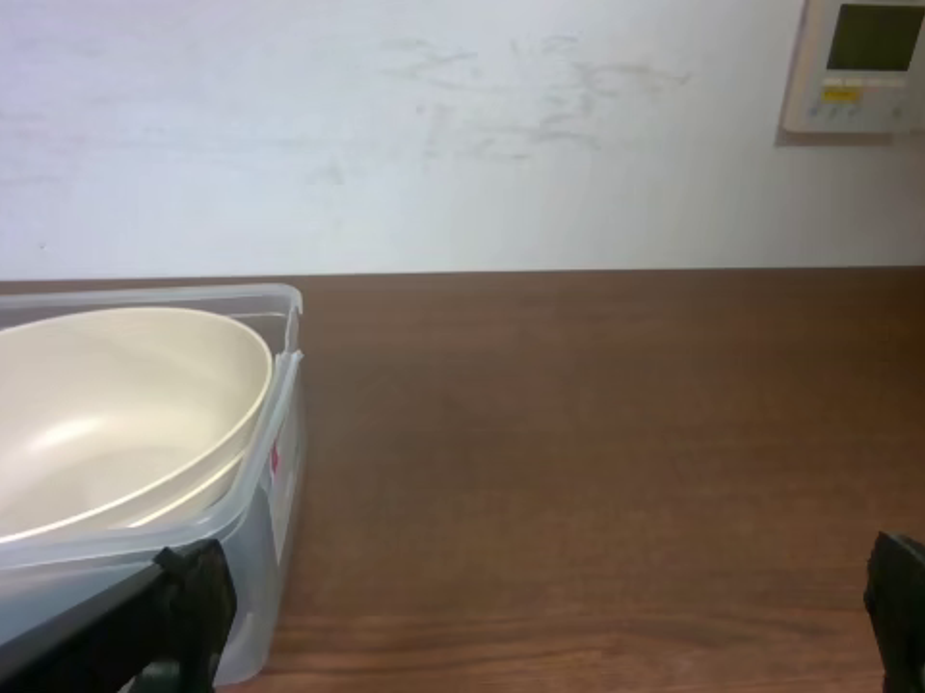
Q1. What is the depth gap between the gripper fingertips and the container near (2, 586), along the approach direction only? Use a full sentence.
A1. In the pointing direction, the distance still to close between the jaws and the container near (2, 586) is 0.064 m.

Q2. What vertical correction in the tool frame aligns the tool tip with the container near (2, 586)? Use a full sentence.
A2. Viewed through the wrist-mounted camera, the container near (2, 586) is displaced vertically from the gripper's boresight by 0.070 m down.

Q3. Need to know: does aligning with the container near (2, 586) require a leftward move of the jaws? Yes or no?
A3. Yes.

